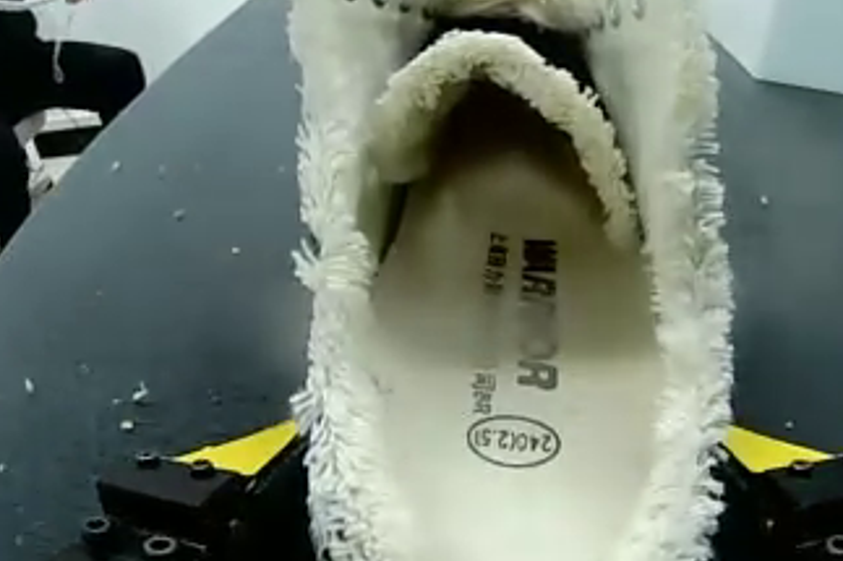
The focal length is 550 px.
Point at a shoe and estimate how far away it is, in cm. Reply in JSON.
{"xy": [510, 139], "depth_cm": 15.6}
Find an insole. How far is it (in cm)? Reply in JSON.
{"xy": [499, 361], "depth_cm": 11.0}
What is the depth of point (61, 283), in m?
0.147
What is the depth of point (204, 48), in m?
0.326
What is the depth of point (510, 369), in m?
0.109
